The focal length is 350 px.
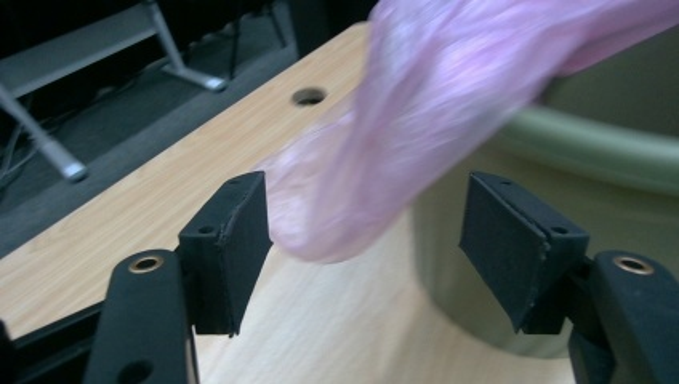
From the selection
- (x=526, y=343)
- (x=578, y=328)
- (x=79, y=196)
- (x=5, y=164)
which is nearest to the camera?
(x=578, y=328)

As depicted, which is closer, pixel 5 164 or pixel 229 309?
pixel 229 309

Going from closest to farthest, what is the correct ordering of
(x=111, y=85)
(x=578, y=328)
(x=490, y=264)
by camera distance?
(x=578, y=328) → (x=490, y=264) → (x=111, y=85)

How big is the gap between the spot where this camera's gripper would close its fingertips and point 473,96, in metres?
0.051

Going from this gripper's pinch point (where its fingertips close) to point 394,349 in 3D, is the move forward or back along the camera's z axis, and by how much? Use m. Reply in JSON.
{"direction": "forward", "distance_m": 0.133}

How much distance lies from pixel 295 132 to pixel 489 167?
336 millimetres

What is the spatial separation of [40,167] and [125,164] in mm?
393

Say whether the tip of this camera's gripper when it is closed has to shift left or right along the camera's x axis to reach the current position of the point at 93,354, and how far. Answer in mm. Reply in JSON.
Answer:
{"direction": "left", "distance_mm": 45}

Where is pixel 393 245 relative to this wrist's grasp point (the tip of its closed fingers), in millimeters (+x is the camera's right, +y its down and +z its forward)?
(37, 39, 192)

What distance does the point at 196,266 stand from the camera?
0.072m

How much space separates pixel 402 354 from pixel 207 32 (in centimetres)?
239.0

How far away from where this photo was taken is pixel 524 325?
78 millimetres

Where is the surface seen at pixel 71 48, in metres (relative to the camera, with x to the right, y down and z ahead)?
(-1.205, -0.646, 1.548)

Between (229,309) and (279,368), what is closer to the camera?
(229,309)

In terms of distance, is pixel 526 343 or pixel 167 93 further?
pixel 167 93

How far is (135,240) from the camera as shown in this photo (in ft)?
1.108

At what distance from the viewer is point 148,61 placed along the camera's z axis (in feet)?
6.615

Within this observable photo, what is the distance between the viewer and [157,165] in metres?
0.415

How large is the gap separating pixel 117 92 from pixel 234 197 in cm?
223.8

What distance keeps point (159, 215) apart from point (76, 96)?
6.303ft

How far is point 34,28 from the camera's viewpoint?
1.539m

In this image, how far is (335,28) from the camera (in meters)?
1.515

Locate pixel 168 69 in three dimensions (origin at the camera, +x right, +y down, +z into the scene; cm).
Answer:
(-96.8, -69.8, 196.1)

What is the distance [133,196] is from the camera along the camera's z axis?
15.04 inches

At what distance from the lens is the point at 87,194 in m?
1.359

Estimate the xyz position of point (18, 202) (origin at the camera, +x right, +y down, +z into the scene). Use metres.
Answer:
(-1.264, 0.039, 1.358)

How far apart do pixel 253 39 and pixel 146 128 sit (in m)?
0.935
